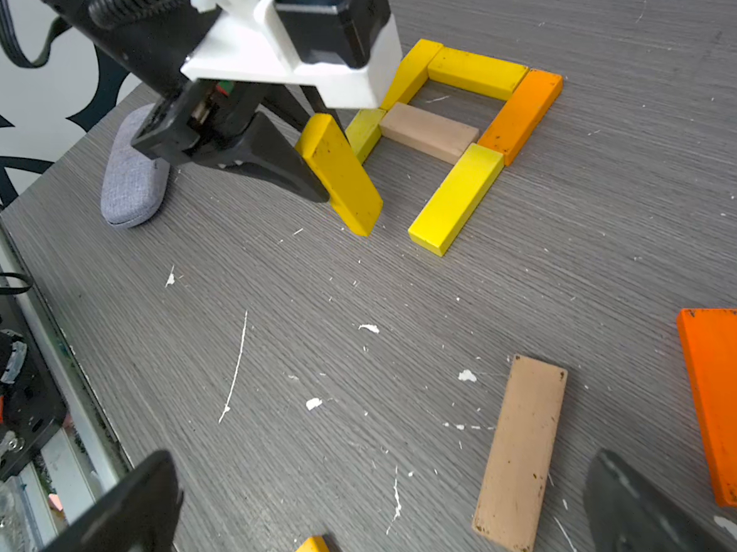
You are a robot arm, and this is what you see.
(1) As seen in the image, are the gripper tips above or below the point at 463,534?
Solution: In the image, the gripper tips are above the point at 463,534.
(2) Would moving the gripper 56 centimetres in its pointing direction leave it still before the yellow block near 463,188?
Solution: nope
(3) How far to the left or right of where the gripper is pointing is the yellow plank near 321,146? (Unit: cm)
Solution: It comes to 4.4 centimetres to the left.
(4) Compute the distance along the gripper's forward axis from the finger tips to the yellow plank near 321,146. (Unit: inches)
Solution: That'd be 7.1 inches.
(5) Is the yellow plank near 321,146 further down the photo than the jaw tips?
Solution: Nope.
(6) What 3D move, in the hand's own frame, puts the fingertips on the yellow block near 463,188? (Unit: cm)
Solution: In the end effector's own frame, reaching the yellow block near 463,188 takes a move of 5.2 centimetres to the right, 2.9 centimetres down and 23.8 centimetres forward.
